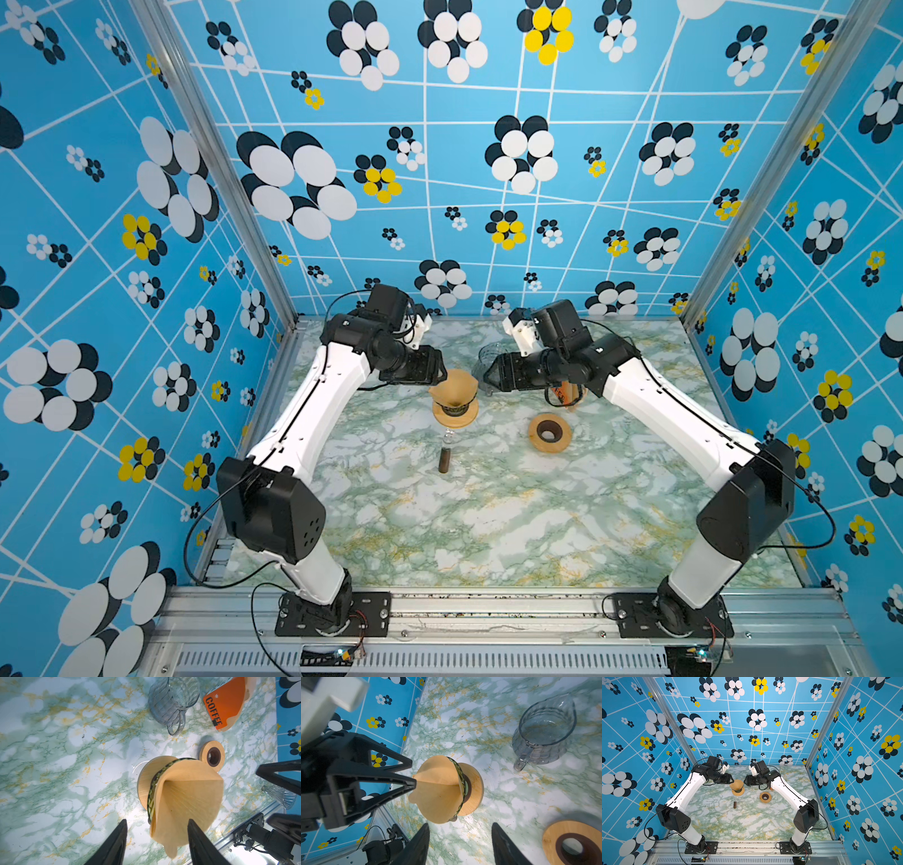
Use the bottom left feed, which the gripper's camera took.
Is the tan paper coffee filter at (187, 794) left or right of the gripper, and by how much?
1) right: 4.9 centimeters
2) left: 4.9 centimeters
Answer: 1
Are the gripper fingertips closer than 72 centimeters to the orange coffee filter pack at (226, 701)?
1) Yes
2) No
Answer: 1
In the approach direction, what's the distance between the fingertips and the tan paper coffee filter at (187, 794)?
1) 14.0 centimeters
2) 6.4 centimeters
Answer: 2
